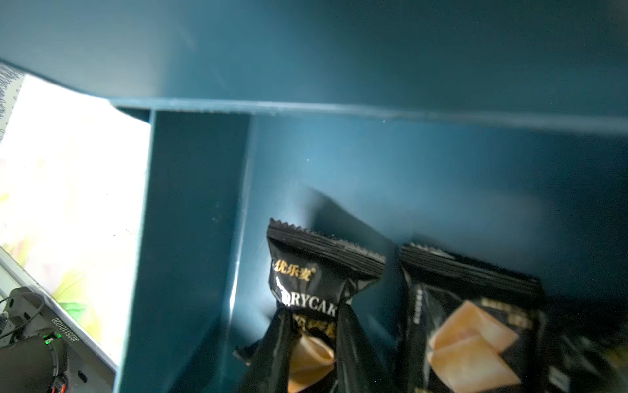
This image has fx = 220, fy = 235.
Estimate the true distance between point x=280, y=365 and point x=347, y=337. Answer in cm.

approx 2.4cm

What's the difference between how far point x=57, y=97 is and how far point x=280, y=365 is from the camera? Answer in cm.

Roughly 23.5cm.

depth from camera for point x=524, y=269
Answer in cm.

The camera is 10.3cm from point x=524, y=269.

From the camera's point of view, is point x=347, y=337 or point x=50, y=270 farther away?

Point x=50, y=270 is deeper.

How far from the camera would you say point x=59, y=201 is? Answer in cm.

Looks like 28.6cm.

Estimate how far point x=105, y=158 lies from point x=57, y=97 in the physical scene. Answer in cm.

Approximately 13.3cm.

